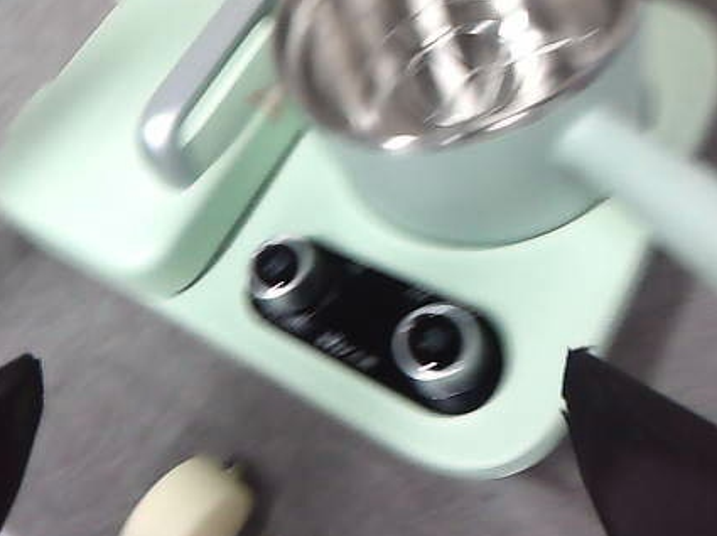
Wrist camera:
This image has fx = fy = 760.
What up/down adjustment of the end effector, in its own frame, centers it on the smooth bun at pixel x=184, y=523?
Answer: down: 19.1 centimetres
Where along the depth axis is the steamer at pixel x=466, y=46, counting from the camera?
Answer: 34.6 centimetres
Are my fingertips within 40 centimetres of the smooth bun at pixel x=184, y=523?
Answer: yes
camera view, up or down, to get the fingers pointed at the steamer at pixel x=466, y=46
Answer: up
